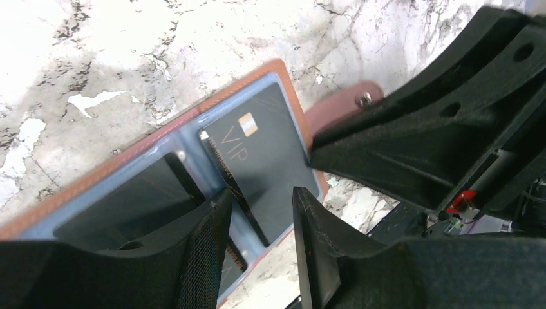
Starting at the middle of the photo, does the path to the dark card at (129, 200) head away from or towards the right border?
away from
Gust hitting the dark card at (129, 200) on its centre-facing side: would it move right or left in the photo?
left
